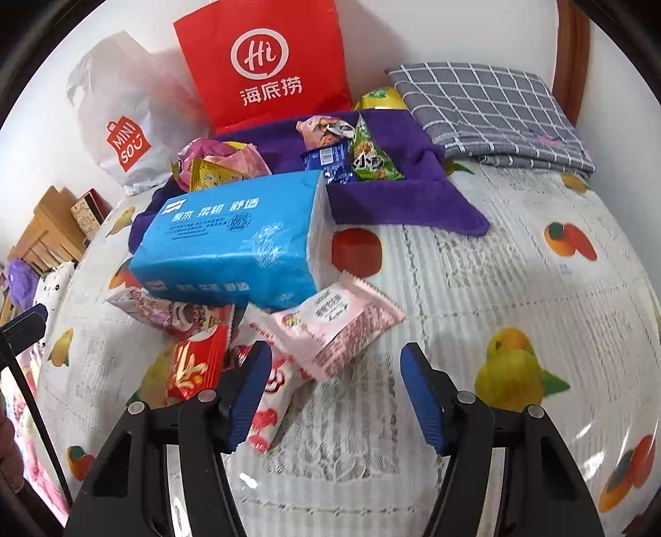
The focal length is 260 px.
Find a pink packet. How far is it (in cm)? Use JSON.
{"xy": [338, 321], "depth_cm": 14.4}
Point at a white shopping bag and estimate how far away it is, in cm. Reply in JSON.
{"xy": [141, 140], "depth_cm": 28.2}
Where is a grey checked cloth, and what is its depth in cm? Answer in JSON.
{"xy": [499, 116], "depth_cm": 26.6}
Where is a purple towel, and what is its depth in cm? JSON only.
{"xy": [423, 198], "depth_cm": 18.8}
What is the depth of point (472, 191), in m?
0.226
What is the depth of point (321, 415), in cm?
13.1
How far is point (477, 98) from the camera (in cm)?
27.8
